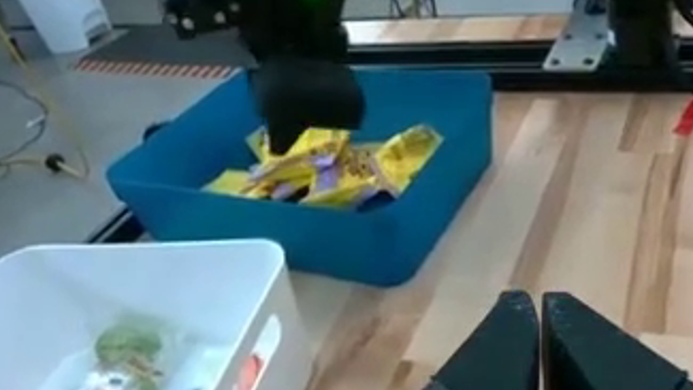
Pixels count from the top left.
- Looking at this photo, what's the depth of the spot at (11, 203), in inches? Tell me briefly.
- The spot at (11, 203) appears at a camera distance of 108.2 in.
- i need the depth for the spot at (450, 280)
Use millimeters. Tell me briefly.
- In this image, the depth of the spot at (450, 280) is roughly 448 mm.
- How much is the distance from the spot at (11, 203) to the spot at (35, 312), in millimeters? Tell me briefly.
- Measured point to point, the spot at (11, 203) and the spot at (35, 312) are 2490 mm apart.
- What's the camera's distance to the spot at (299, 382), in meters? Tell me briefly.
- The spot at (299, 382) is at a depth of 0.402 m.
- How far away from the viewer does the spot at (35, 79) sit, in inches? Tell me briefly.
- Looking through the camera, the spot at (35, 79) is about 150.0 in away.
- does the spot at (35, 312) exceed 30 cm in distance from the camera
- yes
